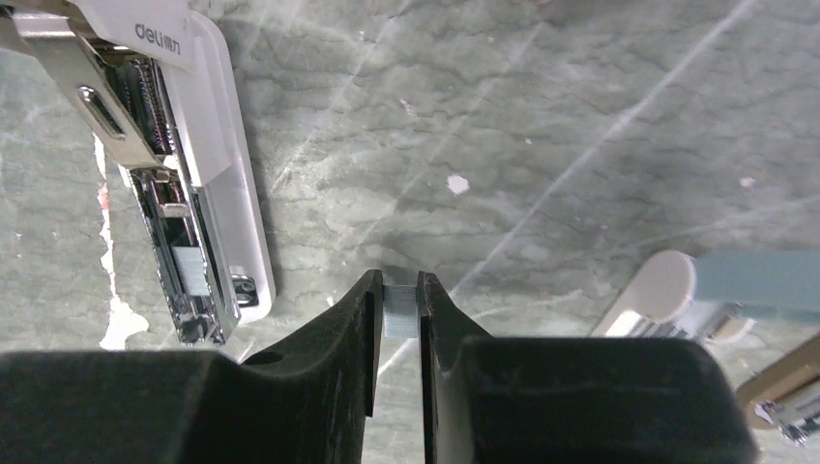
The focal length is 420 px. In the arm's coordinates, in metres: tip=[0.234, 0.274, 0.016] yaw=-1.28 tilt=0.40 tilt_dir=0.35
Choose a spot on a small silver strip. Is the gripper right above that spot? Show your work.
Small silver strip: at (398, 317)
Spot straight below the gripper: (403, 268)
Offset right in the image ~ -0.001 m
Offset up in the image ~ -0.022 m
Image right, in the arm's axes = (cos(yaw), sin(yaw)) = (cos(-1.28), sin(-1.28)) = (0.287, -0.958)
Image up, in the arm's axes = (-sin(yaw), cos(yaw)) = (0.958, 0.287)
Move = offset right * image right + offset up * image up = -0.001 * (0.287, -0.958) + (-0.022) * (0.958, 0.287) = (-0.021, -0.005) m
Goal = tip + move = (0.234, 0.274) + (-0.021, -0.005) = (0.213, 0.269) m
Length of the move = sqrt((-0.021)**2 + (-0.005)**2) = 0.022 m
Lined up (within 0.02 m)? 0.022 >= 0.02, so no
